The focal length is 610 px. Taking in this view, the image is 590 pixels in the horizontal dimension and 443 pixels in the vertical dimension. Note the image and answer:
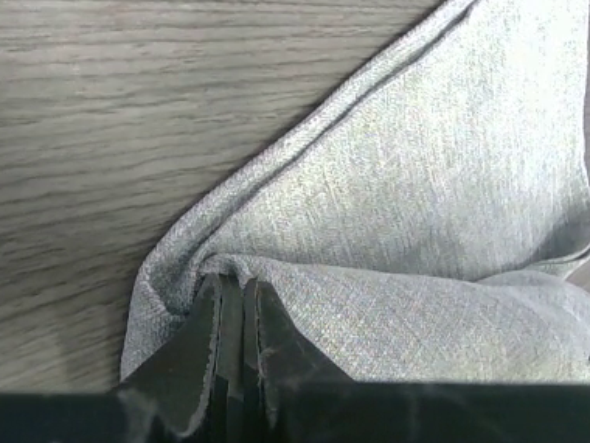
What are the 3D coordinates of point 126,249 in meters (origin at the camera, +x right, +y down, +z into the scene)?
(-0.038, 0.006, 0.134)

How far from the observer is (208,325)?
0.10 metres

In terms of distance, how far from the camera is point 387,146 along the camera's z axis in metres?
0.19

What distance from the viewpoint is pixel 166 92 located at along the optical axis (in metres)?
0.13

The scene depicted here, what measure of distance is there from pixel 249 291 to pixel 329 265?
2.40 inches

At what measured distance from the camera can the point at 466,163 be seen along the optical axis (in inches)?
8.75

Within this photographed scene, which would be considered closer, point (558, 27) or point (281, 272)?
point (281, 272)

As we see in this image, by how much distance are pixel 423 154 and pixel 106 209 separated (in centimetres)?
11.2

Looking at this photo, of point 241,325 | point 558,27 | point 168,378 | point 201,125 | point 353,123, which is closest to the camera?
point 168,378

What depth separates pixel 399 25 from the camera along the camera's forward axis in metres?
0.17

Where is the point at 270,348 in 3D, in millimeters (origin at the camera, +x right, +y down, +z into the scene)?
(-4, 20, 95)

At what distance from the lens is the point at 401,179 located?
7.77 inches

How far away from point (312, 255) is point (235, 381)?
0.318 feet

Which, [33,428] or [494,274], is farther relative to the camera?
[494,274]

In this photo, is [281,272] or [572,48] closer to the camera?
[281,272]

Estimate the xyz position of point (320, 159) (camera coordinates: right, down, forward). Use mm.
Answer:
(7, -17, 167)

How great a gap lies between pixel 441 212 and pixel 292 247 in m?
0.07

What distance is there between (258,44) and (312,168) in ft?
0.13

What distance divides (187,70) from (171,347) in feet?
0.21

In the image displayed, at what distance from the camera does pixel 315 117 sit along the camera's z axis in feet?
0.53

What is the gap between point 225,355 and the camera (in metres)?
0.09

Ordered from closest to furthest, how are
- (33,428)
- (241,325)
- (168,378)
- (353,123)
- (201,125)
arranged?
(33,428) → (168,378) → (241,325) → (201,125) → (353,123)

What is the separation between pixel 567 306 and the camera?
0.800 feet
